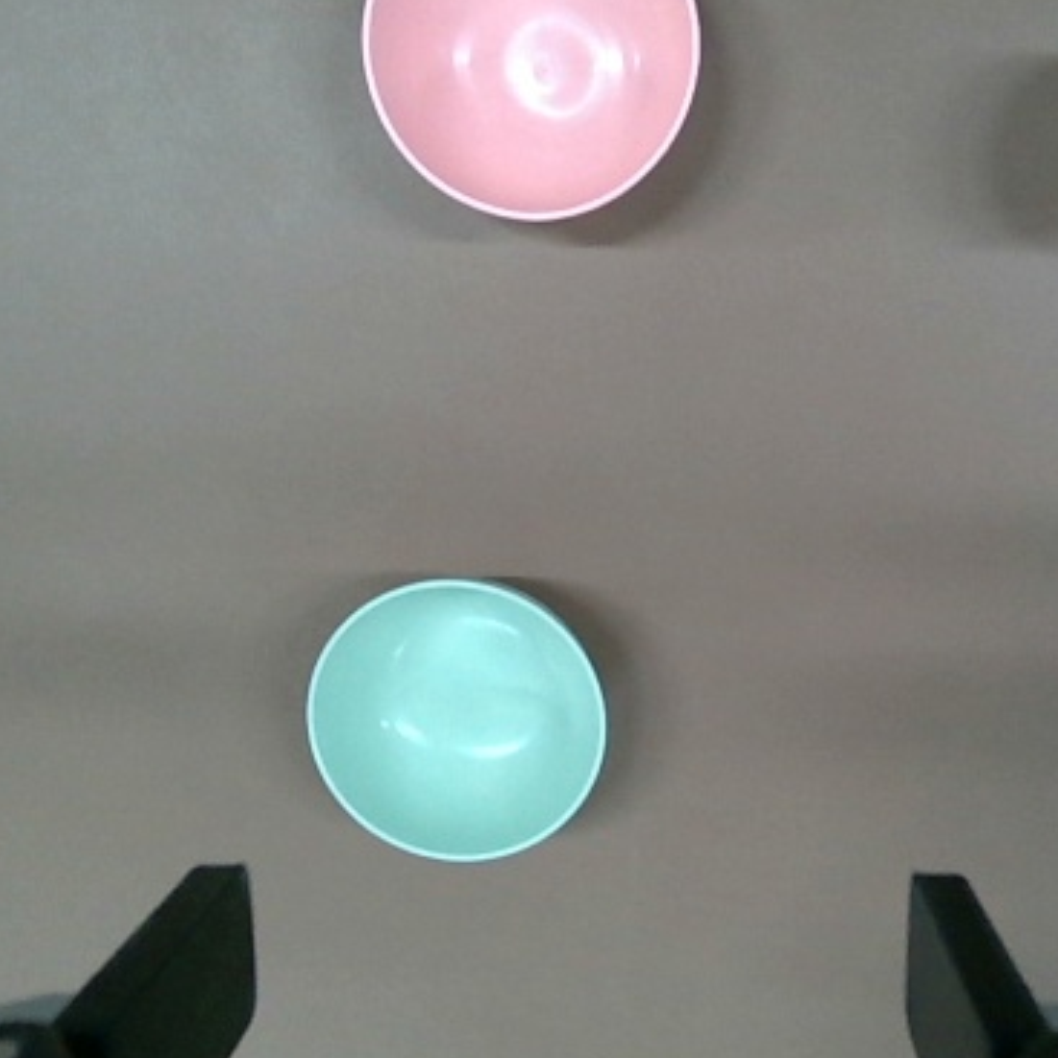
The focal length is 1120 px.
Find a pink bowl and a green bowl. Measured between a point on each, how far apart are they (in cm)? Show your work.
Pink bowl: pixel (531, 38), depth ≈ 48.2 cm
Green bowl: pixel (456, 710), depth ≈ 55.4 cm
Offset in the image plane ≈ 30.9 cm
Depth offset = 55.4 - 48.2 = 7.2 cm
Distance = sqrt(offset in the image plane^2 + depth offset^2) = sqrt(30.9^2 + 7.2^2) = 31.7 cm
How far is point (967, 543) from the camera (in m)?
0.536
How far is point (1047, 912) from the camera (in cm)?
57.4
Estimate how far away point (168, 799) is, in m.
0.571
